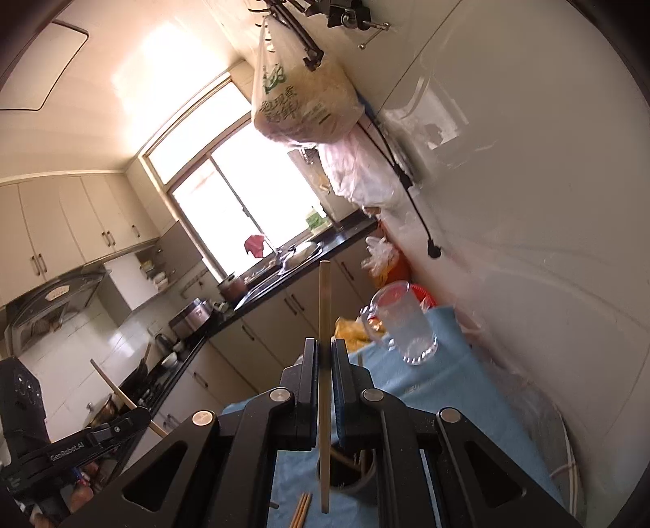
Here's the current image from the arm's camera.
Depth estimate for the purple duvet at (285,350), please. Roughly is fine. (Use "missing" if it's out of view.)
missing
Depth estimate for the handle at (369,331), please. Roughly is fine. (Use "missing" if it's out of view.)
That's 49cm.
